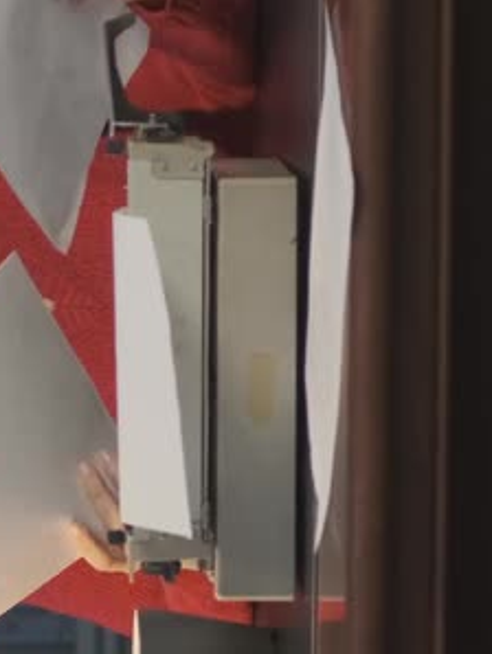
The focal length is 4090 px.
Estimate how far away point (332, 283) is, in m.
2.828
